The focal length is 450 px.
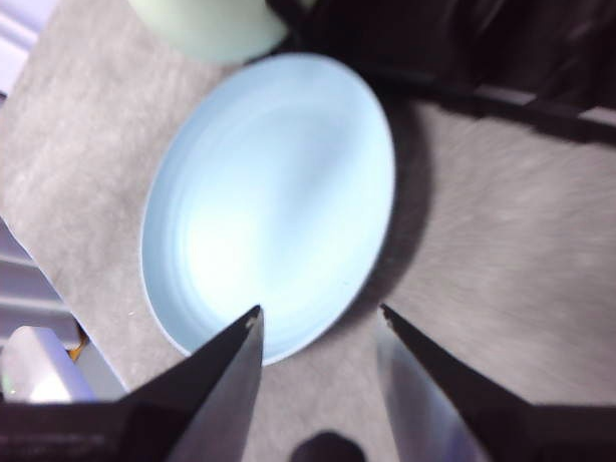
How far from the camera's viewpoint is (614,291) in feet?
0.608

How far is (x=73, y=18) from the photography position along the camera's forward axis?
59.4 centimetres

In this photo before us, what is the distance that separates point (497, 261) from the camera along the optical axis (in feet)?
0.704

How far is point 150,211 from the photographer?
33.9cm

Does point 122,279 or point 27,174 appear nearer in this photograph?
point 122,279

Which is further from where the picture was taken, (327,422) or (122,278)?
(122,278)

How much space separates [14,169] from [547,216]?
60.4cm

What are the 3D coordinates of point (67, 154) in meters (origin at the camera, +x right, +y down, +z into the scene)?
(-0.261, -0.083, 0.503)

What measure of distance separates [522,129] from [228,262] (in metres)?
0.197

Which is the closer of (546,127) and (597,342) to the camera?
(597,342)

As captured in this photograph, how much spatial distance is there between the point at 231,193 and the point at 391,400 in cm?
24.0

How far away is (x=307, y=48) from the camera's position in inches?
11.28

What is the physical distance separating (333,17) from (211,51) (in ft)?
0.278

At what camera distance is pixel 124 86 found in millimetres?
469

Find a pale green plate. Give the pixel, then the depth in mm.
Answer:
(208, 19), 249 mm

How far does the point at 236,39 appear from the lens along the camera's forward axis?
271 millimetres

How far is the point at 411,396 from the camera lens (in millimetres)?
97

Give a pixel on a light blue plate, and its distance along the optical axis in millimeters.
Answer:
[267,201], 307 millimeters

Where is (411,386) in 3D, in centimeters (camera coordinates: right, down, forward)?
(2.2, 3.4, 9.7)
